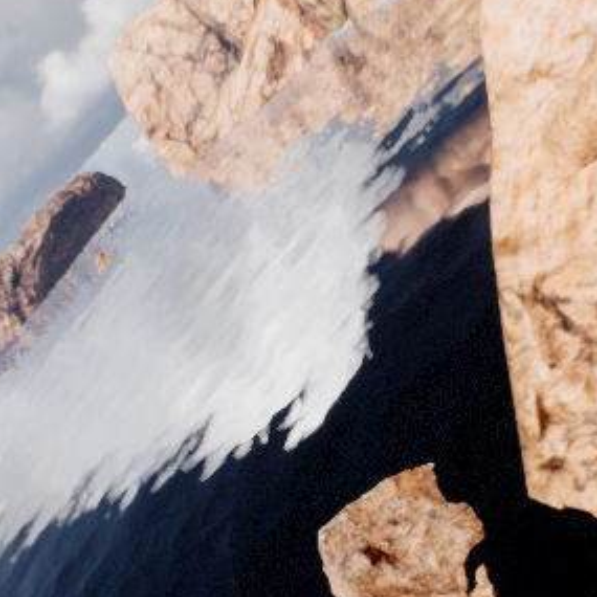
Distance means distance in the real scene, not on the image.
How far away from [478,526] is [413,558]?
3.71 metres

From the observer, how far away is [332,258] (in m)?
68.1

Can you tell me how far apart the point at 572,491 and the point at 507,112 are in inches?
676

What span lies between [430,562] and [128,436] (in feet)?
164

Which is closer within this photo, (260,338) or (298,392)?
(298,392)

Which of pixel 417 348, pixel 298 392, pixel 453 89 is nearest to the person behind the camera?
pixel 417 348

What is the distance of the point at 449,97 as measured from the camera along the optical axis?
246 ft

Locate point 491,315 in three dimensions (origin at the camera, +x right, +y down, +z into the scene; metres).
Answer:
(12.50, 1.35, 43.73)

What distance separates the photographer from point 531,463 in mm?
31112

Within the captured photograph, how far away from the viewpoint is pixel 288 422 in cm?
5231

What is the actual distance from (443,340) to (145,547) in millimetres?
30590

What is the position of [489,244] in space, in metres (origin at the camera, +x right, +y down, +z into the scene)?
(13.84, -3.57, 49.81)

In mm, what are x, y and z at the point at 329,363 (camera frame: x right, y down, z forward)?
(2575, 5540, 54073)

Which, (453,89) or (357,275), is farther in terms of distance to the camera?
(453,89)

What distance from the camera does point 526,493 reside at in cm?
3169

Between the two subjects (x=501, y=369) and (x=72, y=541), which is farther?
(x=72, y=541)

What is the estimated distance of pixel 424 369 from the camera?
4465 cm

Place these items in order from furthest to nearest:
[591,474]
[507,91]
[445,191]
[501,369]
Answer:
1. [445,191]
2. [501,369]
3. [507,91]
4. [591,474]

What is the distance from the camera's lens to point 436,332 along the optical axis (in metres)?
46.7

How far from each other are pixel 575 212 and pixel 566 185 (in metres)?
1.22

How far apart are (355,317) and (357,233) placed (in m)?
14.0

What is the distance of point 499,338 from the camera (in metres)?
41.5

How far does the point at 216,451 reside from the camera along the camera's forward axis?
188 ft
